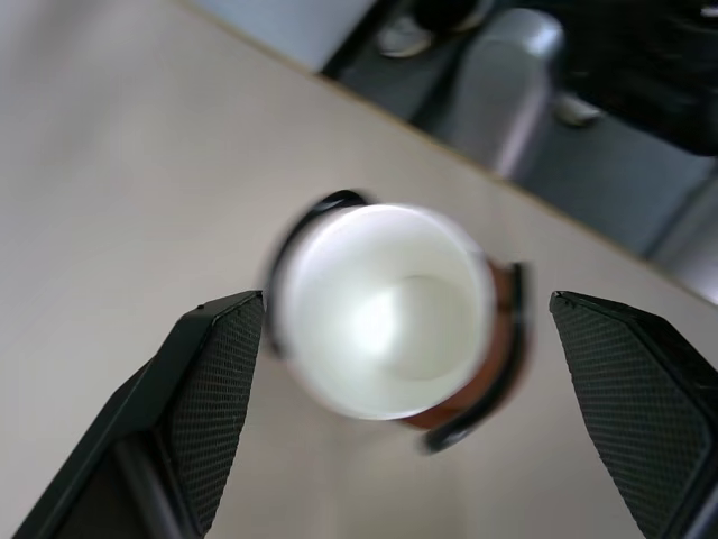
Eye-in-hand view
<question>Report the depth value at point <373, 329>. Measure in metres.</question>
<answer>Depth: 0.19 m.</answer>
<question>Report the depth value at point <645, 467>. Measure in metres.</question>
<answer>Depth: 0.07 m.</answer>
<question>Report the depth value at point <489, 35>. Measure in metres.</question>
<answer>Depth: 0.40 m.</answer>
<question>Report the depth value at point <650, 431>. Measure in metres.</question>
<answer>Depth: 0.07 m.</answer>
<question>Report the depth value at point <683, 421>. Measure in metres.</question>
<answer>Depth: 0.06 m.</answer>
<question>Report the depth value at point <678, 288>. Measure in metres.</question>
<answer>Depth: 0.23 m.</answer>
